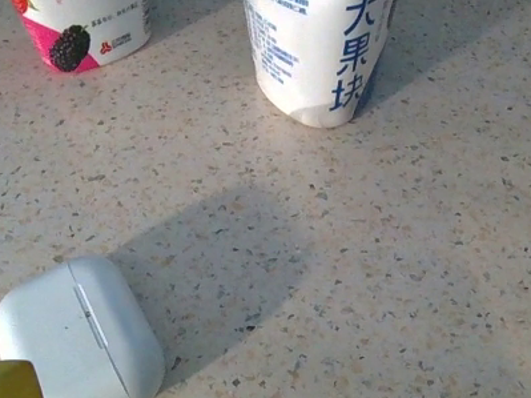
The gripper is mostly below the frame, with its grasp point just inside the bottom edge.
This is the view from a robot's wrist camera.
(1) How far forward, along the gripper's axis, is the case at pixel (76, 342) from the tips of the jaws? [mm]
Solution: 54 millimetres
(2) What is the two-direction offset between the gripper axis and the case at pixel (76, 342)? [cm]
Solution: left 6.7 centimetres and down 3.9 centimetres
